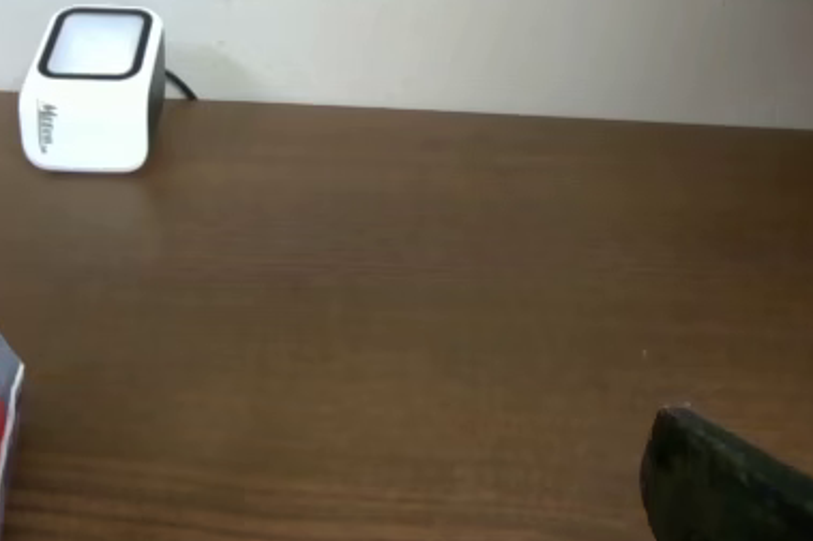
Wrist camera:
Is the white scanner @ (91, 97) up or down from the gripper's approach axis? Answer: Go down.
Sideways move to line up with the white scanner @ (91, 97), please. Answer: It comes to 15.2 cm to the left.
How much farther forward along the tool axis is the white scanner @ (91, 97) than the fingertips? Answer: 38.9 cm more.
